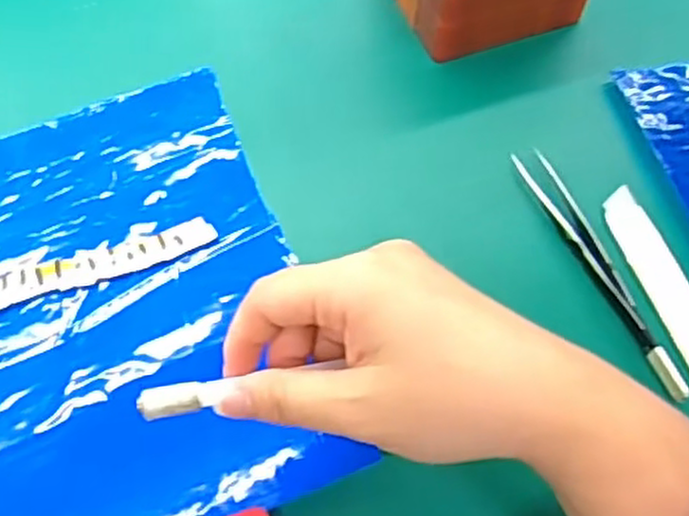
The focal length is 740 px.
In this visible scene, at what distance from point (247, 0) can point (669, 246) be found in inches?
10.43

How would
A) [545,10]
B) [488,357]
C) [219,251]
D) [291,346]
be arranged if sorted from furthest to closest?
[545,10] → [219,251] → [291,346] → [488,357]

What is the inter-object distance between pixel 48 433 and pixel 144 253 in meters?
0.089

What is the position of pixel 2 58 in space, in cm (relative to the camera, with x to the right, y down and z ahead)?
(-20.1, -11.7, 41.2)

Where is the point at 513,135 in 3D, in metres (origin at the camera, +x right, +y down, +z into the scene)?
(0.082, -0.061, 0.373)

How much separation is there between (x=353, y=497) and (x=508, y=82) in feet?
0.727

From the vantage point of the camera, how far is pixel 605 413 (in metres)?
0.225

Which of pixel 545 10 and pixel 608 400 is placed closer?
pixel 608 400

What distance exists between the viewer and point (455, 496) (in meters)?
0.300

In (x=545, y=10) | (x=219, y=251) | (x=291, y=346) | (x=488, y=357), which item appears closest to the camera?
(x=488, y=357)

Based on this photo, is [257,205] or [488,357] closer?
[488,357]

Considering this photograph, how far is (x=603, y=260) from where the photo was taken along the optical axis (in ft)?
1.104

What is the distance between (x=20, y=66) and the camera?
0.410 metres

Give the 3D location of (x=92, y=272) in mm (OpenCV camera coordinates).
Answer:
(-119, 6, 342)

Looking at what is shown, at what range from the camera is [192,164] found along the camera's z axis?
369mm

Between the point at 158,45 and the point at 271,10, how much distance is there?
0.227 ft

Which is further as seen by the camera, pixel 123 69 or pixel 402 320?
pixel 123 69

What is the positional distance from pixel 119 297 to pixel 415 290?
16.5 centimetres

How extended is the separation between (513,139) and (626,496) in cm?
19.2

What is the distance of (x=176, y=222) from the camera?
352mm

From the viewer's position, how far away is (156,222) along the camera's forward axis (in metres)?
0.351

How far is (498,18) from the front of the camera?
383 mm

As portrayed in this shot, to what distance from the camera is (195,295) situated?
33.7 centimetres
